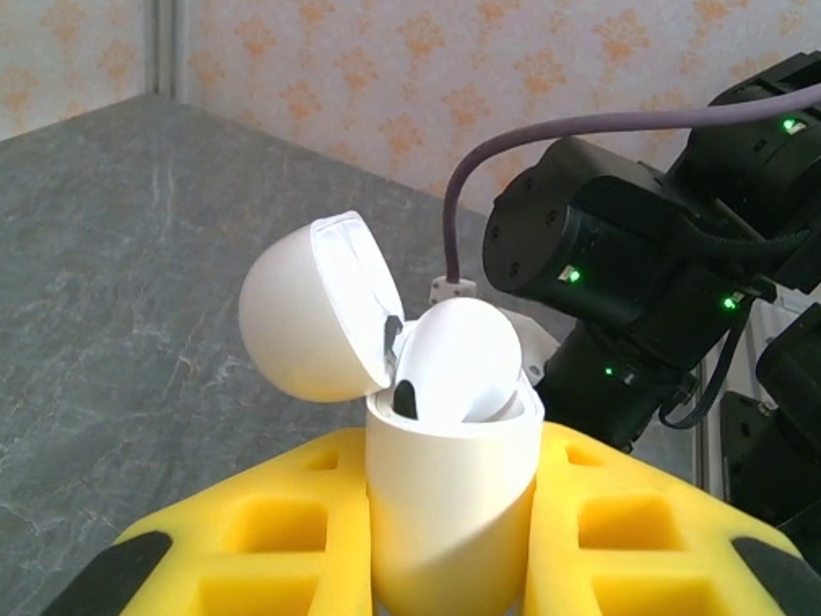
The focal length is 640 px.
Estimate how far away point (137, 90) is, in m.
0.833
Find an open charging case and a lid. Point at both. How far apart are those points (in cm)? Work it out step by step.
Open charging case: at (447, 503), depth ≈ 6.7 cm
Lid: at (309, 309), depth ≈ 6.6 cm
Difference across the image ≈ 2.5 cm
Depth difference = 6.7 − 6.6 = 0.1 cm
Distance = √(difference across the image² + depth difference²) = √(2.5² + 0.1²) = 2.5 cm
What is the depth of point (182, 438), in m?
0.392
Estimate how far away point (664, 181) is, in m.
0.285
